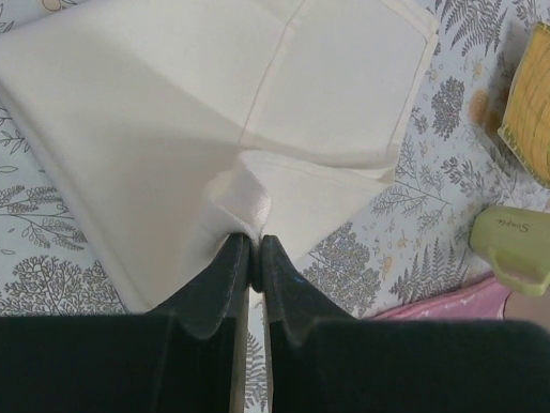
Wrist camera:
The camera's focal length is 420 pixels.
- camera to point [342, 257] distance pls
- 383 mm
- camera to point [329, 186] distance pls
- 343 mm
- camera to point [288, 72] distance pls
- 292 mm
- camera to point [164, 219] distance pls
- 259 mm
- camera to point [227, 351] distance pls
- 72 mm
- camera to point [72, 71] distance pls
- 204 mm
